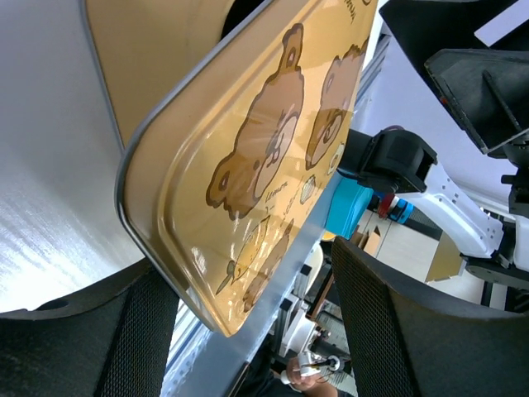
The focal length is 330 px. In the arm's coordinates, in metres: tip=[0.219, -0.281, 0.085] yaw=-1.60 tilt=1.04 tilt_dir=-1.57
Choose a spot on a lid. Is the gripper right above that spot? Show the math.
Lid: at (226, 169)
Spot straight below the gripper: (137, 181)
Gap right in the picture ≈ -0.020 m, ignoring height (the point only appears right of the landing spot because of the viewpoint)
Gap up in the picture ≈ 0.061 m
Picture right, in the arm's axes = (cos(yaw), sin(yaw)) = (cos(-1.60), sin(-1.60)) = (-0.029, -1.000)
Picture up, in the arm's axes = (-sin(yaw), cos(yaw)) = (1.000, -0.029)
Move = gap right × picture right + gap up × picture up = -0.020 × (-0.029, -1.000) + 0.061 × (1.000, -0.029) = (0.062, 0.018) m
Goal = tip + move = (0.219, -0.281) + (0.062, 0.018) = (0.281, -0.263) m
Length of the move = √(0.062² + 0.018²) = 0.065 m
Lined up (within 0.02 m)? 0.065 ≥ 0.02, so no
